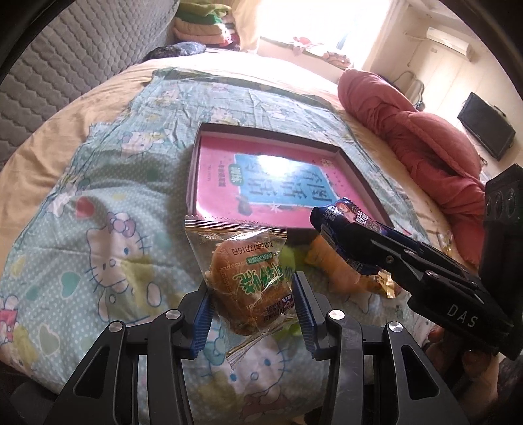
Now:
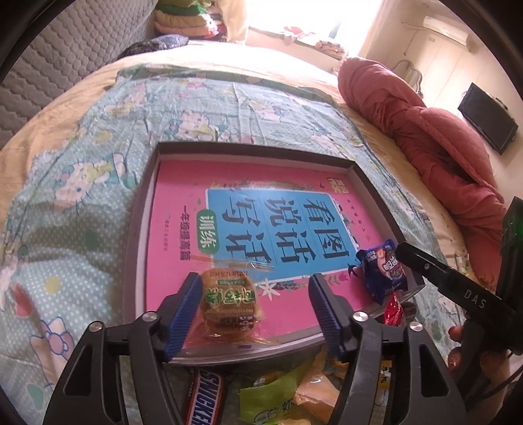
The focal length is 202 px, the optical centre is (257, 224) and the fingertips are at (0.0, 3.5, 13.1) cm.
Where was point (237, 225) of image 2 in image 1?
[255, 174]
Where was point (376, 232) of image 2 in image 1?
[355, 194]
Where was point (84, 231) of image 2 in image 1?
[147, 169]
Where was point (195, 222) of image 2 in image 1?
[228, 169]
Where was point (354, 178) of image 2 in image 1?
[340, 159]
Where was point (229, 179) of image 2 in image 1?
[249, 150]
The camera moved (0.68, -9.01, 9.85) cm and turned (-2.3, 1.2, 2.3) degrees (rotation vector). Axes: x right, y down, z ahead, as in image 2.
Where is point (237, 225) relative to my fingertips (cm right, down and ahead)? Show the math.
In image 1: (255, 174)
Lens distortion: small
Without the rotation = (255, 174) rotated by (2.3, -1.2, -2.3) degrees = (249, 165)
Shift in y = 165 − 225 = -60 px
Pixels from centre = 165 − 224 = -59 px
Depth = (focal length × move down − pixels from centre × move ahead) / shift = (202 × (-9.01) − (-59) × 9.85) / (-60) = (-1820.02 − (-581.15)) / (-60) = -1238.87 / (-60) = 20.6 cm
Right of the camera = (x − centre x) × depth / focal length = (237 − 257) × 20.6 / 202 = -2.0 cm
Down from the camera = (y − centre y) × depth / focal length = (225 − 224) × 20.6 / 202 = 0.1 cm
From the fingertips = (right, down, depth) − fingertips = (-2.0, 0.1, 20.6) − (0.0, 3.5, 13.1) = (-2.0, -3.4, 7.5) cm
Between the fingers? no
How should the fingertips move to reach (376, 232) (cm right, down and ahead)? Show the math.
In image 1: (355, 194)
Lens distortion: too large to triangulate
Depth by eye ≈ 25.2 cm
Right of the camera ≈ 16.8 cm
Down from the camera ≈ 1.2 cm
From the fingertips = (right, down, depth) − fingertips = (16.8, 1.2, 25.2) − (0.0, 3.5, 13.1) = (16.8, -2.3, 12.1) cm
Between the fingers? no
